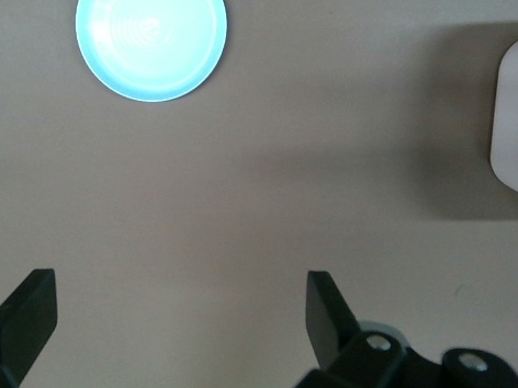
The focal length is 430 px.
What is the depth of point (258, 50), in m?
0.536
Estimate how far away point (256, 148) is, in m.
0.559
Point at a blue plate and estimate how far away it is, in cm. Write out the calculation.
Position in the image: (151, 11)
Opposite edges: (76, 24), (226, 24)
Size in the image = 226 - 76 = 150 px
Actual size ~ 18.4 cm
Distance from the camera = focal length * actual size / size in the image = 430 * 18.4 / 150 = 52.7 cm
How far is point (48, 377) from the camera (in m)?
0.637
